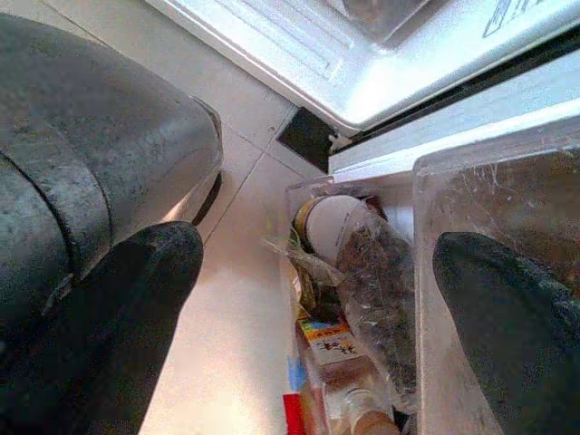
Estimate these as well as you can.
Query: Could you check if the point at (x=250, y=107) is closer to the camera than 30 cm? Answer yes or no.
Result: no
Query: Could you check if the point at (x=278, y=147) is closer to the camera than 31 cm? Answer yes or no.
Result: no
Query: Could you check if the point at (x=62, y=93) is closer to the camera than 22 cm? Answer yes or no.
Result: yes
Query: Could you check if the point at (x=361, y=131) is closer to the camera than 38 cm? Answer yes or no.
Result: no
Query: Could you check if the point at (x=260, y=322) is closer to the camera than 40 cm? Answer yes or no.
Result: no
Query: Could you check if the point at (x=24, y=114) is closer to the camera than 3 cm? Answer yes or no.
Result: no
